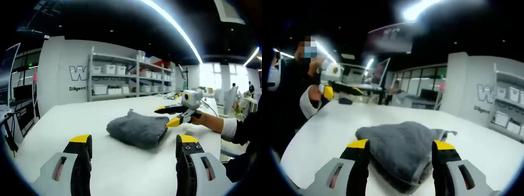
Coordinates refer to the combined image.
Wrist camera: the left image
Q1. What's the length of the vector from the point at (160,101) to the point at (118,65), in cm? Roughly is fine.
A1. 245

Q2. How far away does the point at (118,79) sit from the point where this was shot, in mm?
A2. 3055

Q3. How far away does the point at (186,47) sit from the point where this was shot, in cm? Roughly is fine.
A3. 308

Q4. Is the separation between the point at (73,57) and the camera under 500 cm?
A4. Yes.

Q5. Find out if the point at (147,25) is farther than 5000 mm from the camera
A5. No.

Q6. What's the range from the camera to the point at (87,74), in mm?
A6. 2578

